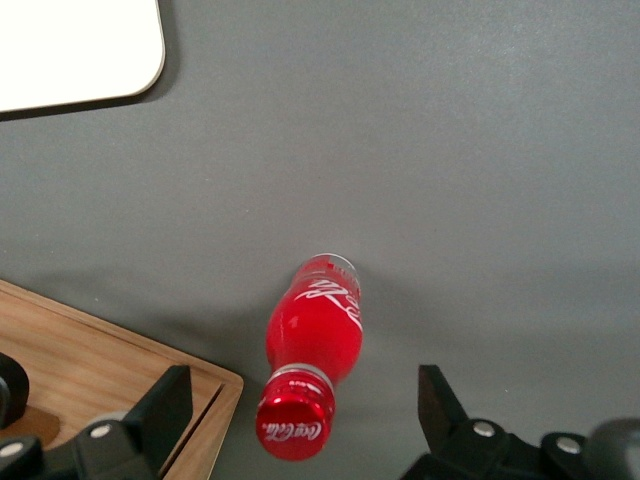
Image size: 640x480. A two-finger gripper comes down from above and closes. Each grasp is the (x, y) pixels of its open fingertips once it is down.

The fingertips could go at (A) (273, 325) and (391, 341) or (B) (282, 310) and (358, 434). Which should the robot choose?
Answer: B

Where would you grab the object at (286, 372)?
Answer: [[246, 351], [362, 369]]

